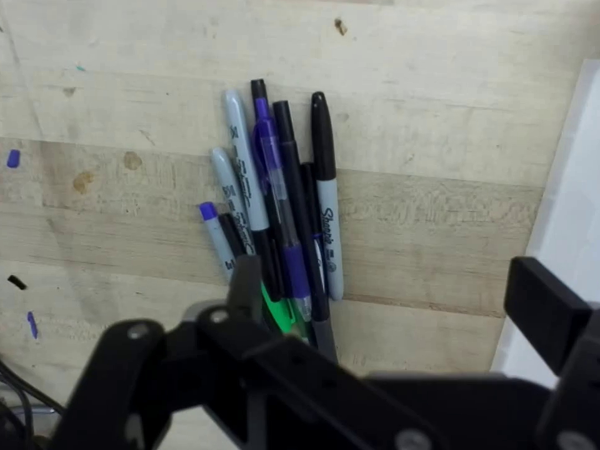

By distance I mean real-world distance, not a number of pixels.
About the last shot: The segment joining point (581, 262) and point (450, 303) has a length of 8.3 cm.
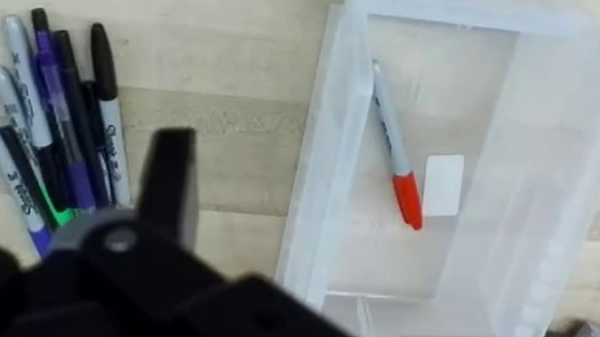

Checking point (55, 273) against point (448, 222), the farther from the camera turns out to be point (448, 222).
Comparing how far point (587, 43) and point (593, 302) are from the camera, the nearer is point (587, 43).
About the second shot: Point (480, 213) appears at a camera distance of 58.9 cm.
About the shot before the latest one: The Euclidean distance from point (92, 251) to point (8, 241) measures 6.3 cm.
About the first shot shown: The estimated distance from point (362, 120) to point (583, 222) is 14.5 cm.
